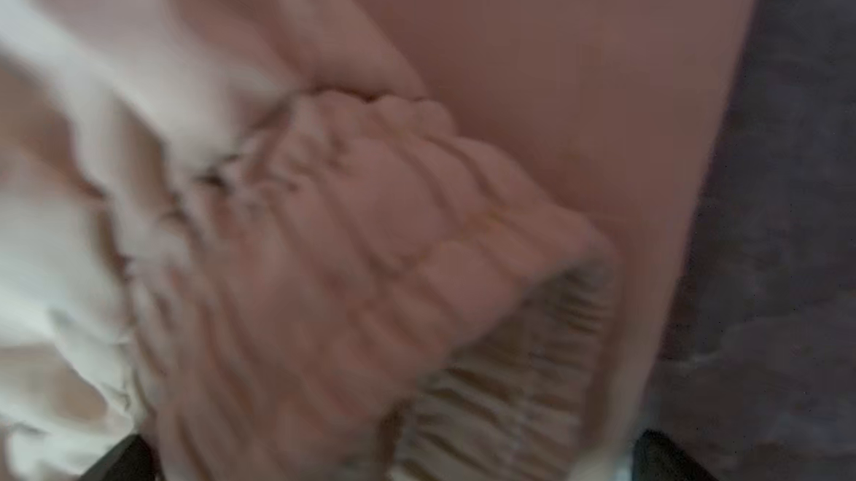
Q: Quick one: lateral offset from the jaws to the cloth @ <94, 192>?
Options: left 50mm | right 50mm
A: left 50mm
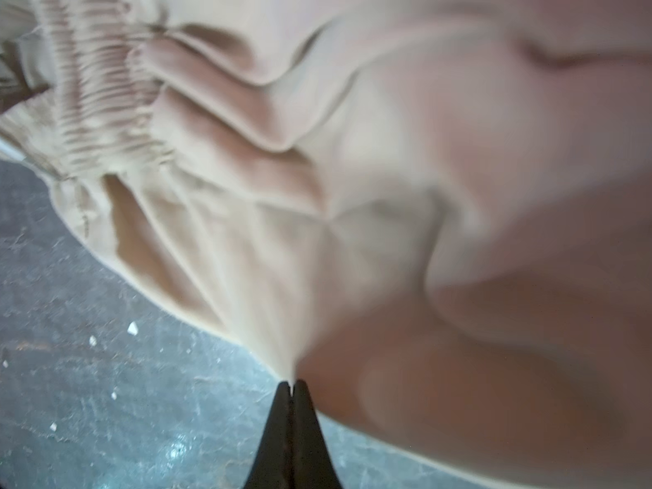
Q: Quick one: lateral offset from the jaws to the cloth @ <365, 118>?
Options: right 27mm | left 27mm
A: right 27mm
